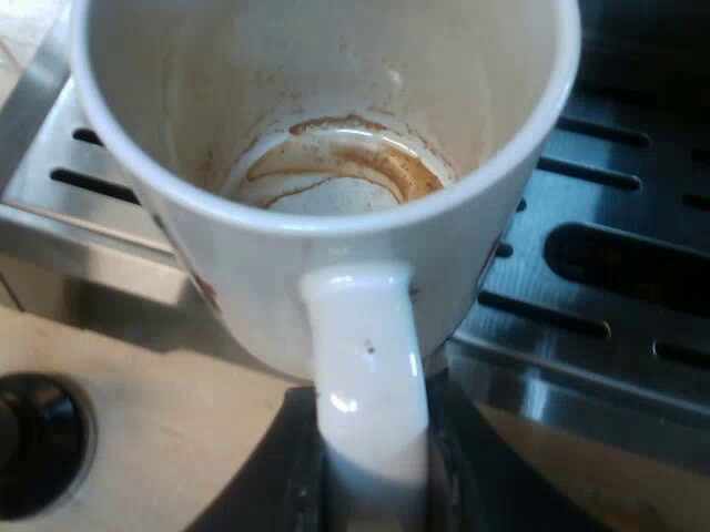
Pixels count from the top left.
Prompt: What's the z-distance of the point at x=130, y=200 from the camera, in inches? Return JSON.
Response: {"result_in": 8.7}

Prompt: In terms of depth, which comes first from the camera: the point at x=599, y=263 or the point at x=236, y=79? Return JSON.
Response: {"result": "point at x=236, y=79"}

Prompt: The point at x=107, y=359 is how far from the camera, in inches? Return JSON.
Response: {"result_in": 10.1}

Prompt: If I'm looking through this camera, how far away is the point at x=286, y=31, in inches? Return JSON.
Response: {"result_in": 6.1}

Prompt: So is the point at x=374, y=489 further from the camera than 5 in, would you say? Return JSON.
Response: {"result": false}

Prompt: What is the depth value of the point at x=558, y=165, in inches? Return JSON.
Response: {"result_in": 8.5}

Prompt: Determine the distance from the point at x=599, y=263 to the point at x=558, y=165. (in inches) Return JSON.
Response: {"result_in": 1.4}

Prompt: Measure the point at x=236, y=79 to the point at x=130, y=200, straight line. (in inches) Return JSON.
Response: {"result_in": 3.1}

